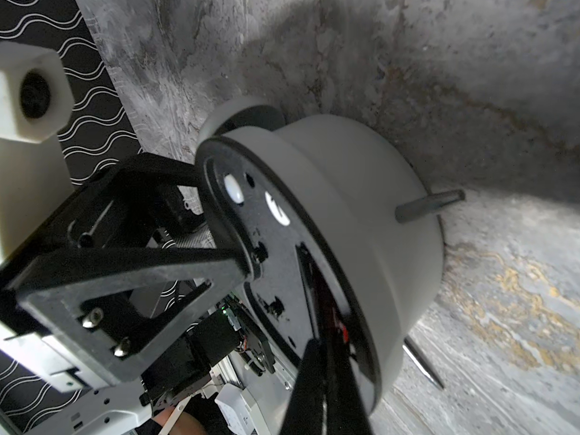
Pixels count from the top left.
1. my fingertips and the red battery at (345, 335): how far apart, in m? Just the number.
0.012
